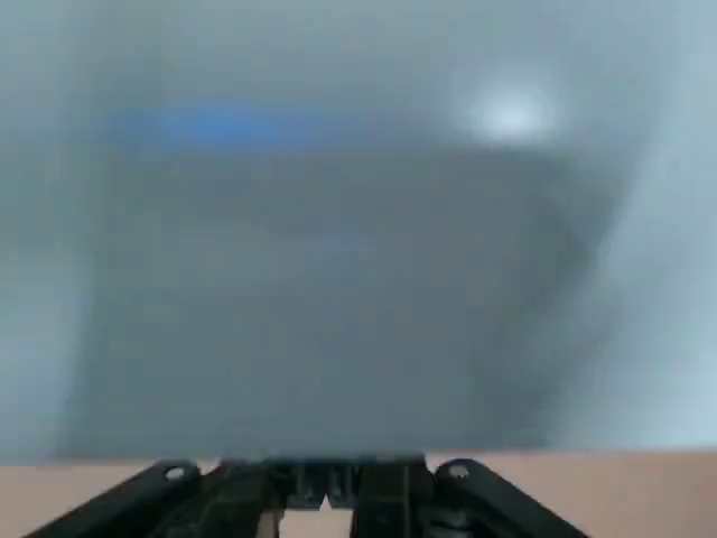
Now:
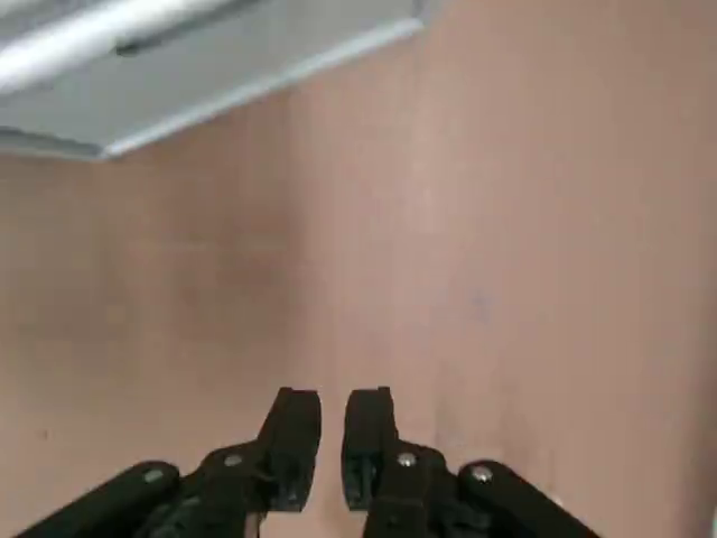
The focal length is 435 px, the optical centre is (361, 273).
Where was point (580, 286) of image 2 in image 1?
[579, 515]
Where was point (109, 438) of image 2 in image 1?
[56, 506]
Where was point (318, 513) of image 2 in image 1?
out of view
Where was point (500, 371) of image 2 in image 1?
out of view
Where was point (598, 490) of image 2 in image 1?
out of view
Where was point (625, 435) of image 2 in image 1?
out of view
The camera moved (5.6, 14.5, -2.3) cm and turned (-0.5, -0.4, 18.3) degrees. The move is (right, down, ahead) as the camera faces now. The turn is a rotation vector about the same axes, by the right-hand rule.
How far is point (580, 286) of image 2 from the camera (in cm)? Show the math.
In image 1: (579, 515)
Lens distortion: small
Without the rotation = (579, 515) rotated by (0.5, 0.4, -18.3) degrees = (646, 430)
Disparity in y = 430 - 286 = 144 px
Pixels from centre = 430 - 273 = 157 px
Depth = (focal length * move down - pixels from centre * move ahead) / disparity = (435 * 14.5 - 157 * (-2.3)) / 144 = (6307.5 - (-361.1)) / 144 = 6668.6 / 144 = 46.3 cm
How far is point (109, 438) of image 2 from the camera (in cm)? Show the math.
In image 1: (56, 506)
Lens distortion: small
Without the rotation = (56, 506) rotated by (0.5, 0.4, -18.3) degrees = (149, 583)
Disparity in y = 583 - 438 = 145 px
Pixels from centre = 583 - 273 = 310 px
Depth = (focal length * move down - pixels from centre * move ahead) / disparity = (435 * 14.5 - 310 * (-2.3)) / 145 = (6307.5 - (-713)) / 145 = 7020.5 / 145 = 48.4 cm
